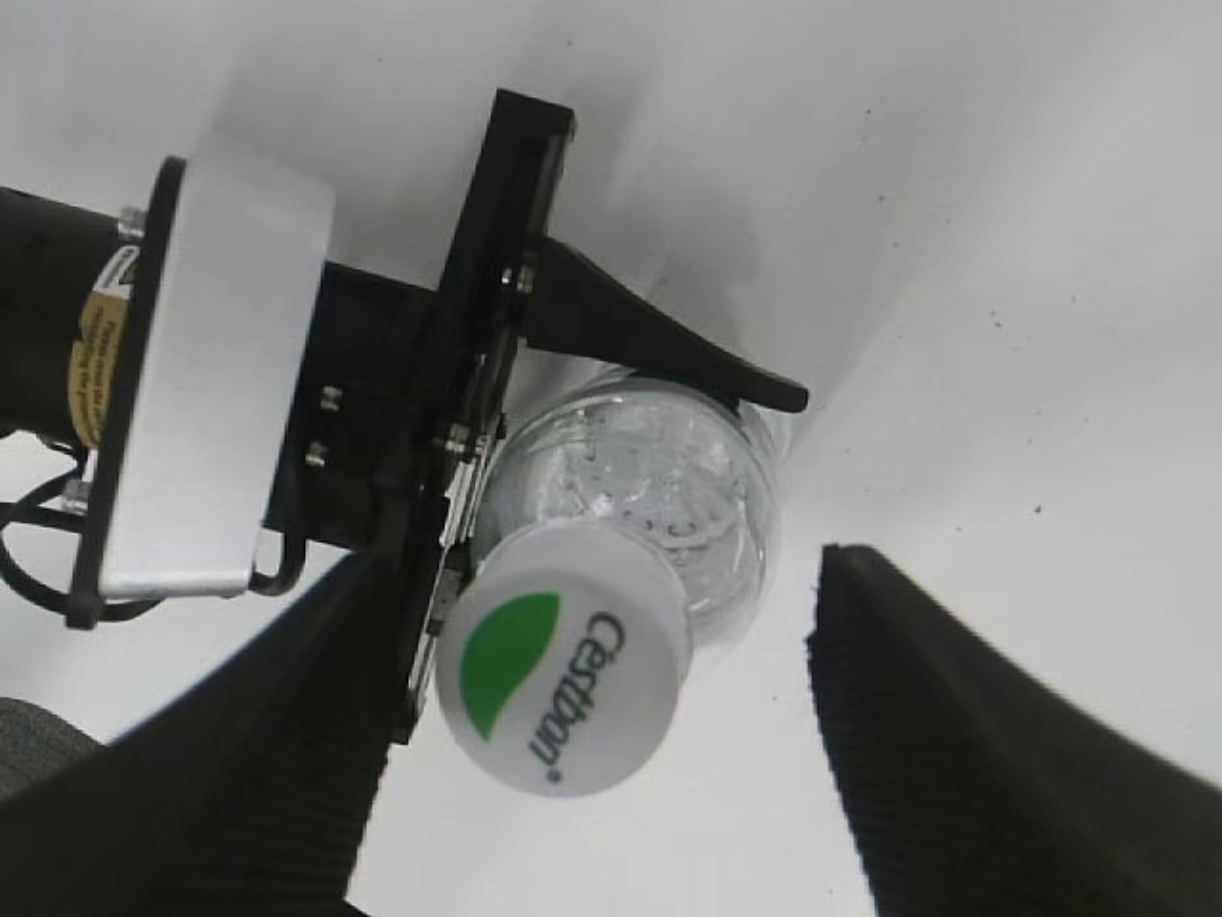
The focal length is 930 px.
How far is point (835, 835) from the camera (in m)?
0.312
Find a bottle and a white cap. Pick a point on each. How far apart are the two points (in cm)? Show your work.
Bottle: pixel (621, 539), depth ≈ 13.8 cm
White cap: pixel (566, 644), depth ≈ 12.5 cm
Difference in the image plane ≈ 1.4 cm
Depth difference = 13.8 − 12.5 = 1.3 cm
Straight-line distance = √(difference in the image plane² + depth difference²) = √(1.4² + 1.3²) = 1.9 cm
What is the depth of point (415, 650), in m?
0.255
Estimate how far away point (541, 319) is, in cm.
22.7
